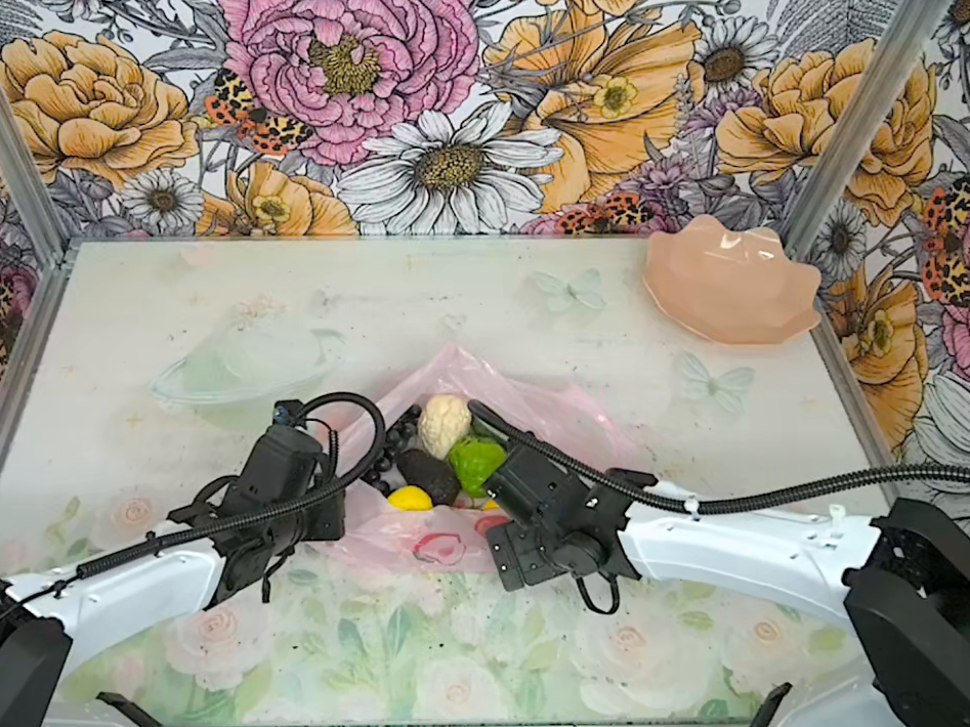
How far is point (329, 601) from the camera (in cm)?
87.7
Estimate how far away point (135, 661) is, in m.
0.84
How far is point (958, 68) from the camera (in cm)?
92.7
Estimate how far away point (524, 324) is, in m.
1.15
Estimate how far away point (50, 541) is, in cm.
92.0
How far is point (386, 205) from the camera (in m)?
1.23
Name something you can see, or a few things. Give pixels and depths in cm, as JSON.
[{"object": "pink scalloped bowl", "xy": [730, 287], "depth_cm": 113.8}, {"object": "beige fake fruit", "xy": [438, 424], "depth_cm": 95.9}, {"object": "dark fake grapes", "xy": [387, 450], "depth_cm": 95.7}, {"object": "green fake fruit", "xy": [471, 458], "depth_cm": 91.6}]
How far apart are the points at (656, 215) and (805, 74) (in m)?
0.29
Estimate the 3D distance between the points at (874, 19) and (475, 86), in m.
0.51
